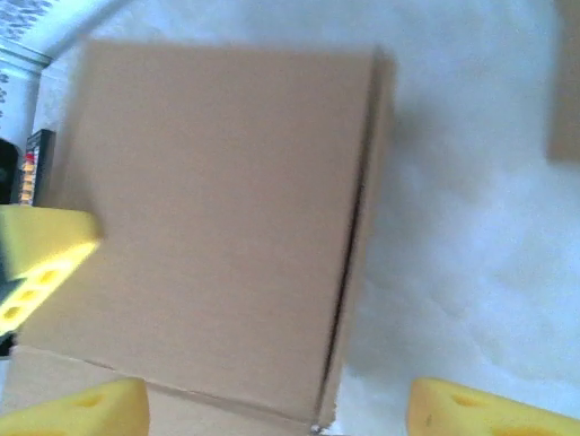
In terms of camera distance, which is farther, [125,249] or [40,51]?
[40,51]

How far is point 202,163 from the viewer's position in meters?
0.20

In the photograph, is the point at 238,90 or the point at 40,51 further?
the point at 40,51

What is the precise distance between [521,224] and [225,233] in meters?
0.12

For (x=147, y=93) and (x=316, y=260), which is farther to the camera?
(x=147, y=93)

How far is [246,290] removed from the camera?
0.586 feet

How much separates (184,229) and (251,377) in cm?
6.9

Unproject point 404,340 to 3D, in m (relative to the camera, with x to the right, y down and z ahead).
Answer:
(0.053, 0.057, 0.205)

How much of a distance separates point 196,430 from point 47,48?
2.276ft

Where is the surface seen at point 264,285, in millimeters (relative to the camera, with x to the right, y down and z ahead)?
(-10, 27, 177)

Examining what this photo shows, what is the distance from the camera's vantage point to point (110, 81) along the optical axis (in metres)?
0.22

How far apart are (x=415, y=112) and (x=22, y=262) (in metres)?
0.19

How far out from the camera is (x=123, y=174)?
207mm

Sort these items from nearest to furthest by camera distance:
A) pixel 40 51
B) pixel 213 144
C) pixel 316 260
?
pixel 316 260, pixel 213 144, pixel 40 51

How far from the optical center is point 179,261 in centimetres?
19.1

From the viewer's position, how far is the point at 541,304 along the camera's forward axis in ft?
0.56

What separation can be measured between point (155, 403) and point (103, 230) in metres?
0.08

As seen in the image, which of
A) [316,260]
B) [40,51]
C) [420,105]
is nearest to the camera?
[316,260]

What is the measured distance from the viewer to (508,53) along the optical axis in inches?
7.61

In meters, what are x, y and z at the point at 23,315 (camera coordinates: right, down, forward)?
(-0.123, 0.045, 0.197)

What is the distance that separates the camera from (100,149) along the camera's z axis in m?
0.21

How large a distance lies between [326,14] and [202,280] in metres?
0.18

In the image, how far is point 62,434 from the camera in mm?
67
